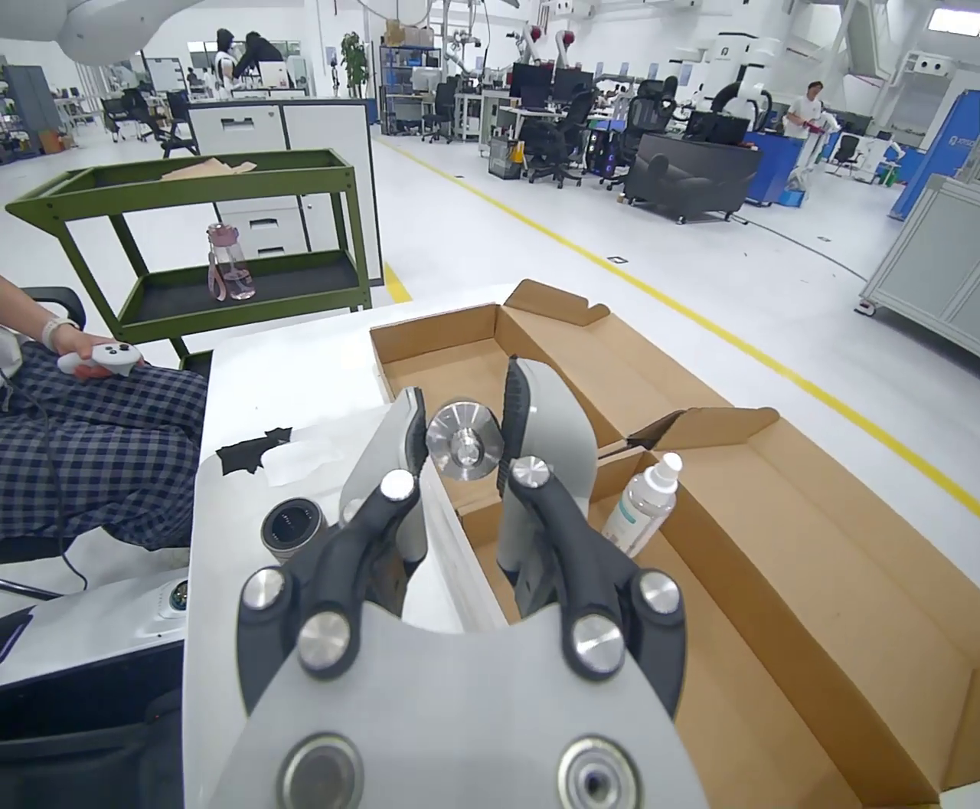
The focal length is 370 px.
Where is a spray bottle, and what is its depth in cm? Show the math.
Position in the image: (640, 502)
Endpoints: (626, 486), (667, 516)
Size in pixels = √((667 − 626)² + (516 − 486)²) = 51 px
Physical size ≈ 4.2 cm
Depth = focal length × physical size / size in pixels = 370 × 4.2 / 51 = 30.5 cm
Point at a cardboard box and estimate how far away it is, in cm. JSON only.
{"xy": [843, 551], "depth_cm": 34.9}
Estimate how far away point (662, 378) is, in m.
0.584
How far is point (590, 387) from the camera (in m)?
0.465
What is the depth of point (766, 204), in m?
4.118
